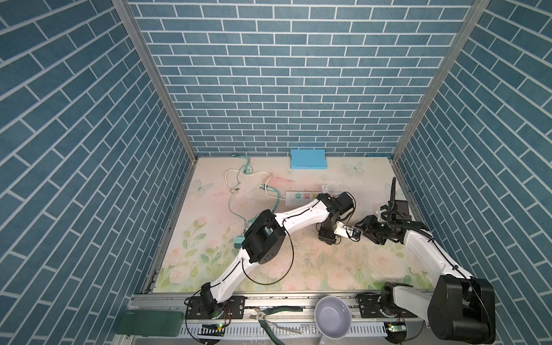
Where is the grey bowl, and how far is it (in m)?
(333, 315), 0.731 m
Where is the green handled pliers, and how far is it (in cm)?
(260, 315), 72.5 cm
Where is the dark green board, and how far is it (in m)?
(145, 323), 0.695 m
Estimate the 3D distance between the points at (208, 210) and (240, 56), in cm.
69.8
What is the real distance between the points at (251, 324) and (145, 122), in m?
0.860
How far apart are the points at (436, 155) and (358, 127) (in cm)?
38.2
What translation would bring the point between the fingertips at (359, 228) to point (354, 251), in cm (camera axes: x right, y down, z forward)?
-1.3, 9.7, 1.4
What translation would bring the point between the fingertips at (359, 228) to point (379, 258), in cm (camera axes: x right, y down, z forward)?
8.3, 12.2, -0.4
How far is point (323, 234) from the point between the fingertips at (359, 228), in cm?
17.3
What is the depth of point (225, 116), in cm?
106.8
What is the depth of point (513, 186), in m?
0.621
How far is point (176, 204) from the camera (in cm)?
108.7
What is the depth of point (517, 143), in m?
0.610
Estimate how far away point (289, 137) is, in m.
1.177
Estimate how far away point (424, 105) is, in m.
1.005
